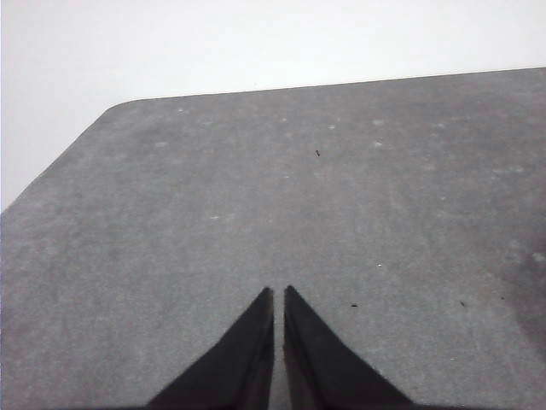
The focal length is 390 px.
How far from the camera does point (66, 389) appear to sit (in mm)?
232

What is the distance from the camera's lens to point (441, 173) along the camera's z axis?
412 mm

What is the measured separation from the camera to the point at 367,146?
1.582 ft

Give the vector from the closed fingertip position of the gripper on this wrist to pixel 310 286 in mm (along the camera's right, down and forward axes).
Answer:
(22, 31, 165)

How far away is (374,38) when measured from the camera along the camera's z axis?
26.50 inches

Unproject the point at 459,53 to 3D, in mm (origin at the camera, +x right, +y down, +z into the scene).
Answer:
(320, -271, 694)

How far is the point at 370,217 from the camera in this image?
35.7cm

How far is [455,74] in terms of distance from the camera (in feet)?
2.314

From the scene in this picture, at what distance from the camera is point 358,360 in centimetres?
8.1

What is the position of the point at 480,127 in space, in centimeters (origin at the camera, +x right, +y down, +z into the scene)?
(26.0, -10.1, 50.4)

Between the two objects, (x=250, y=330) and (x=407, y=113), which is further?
(x=407, y=113)

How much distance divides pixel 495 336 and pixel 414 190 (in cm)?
17.7

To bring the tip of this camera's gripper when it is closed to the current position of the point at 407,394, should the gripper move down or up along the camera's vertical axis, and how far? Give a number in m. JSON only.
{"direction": "down", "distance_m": 0.074}

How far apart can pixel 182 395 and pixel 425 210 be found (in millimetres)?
329

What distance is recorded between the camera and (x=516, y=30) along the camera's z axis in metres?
0.676

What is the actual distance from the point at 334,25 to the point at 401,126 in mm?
249

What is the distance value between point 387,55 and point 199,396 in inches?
28.31

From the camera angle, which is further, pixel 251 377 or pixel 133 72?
pixel 133 72

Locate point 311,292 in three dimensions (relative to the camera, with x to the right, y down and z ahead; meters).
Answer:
(0.024, 0.064, 0.283)

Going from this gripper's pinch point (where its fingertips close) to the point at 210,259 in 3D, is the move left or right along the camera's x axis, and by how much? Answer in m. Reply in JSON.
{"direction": "left", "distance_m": 0.059}

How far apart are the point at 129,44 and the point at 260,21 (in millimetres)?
226

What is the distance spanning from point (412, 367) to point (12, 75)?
2.545 ft

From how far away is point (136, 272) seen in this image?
12.48 inches

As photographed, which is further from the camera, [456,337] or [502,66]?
[502,66]

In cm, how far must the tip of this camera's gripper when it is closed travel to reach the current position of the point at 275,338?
14.2

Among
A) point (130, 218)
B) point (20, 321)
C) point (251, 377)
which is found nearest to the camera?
point (251, 377)

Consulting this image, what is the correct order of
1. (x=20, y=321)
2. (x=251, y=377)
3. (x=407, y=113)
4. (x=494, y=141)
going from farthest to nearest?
1. (x=407, y=113)
2. (x=494, y=141)
3. (x=20, y=321)
4. (x=251, y=377)
